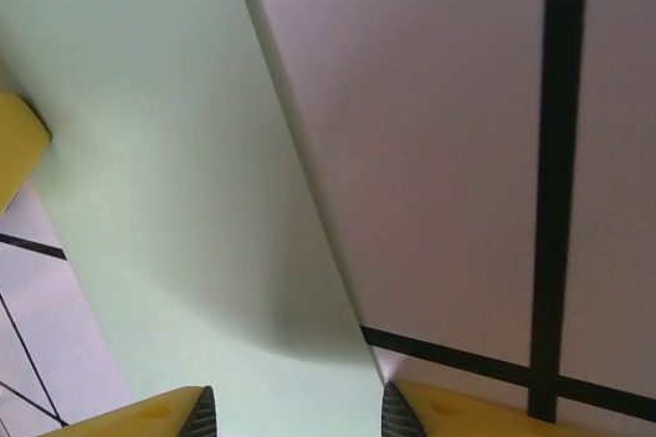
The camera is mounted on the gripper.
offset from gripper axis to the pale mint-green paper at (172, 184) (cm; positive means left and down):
2.7, -3.5
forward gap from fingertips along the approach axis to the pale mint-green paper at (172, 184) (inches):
1.1
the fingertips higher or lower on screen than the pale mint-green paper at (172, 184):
lower
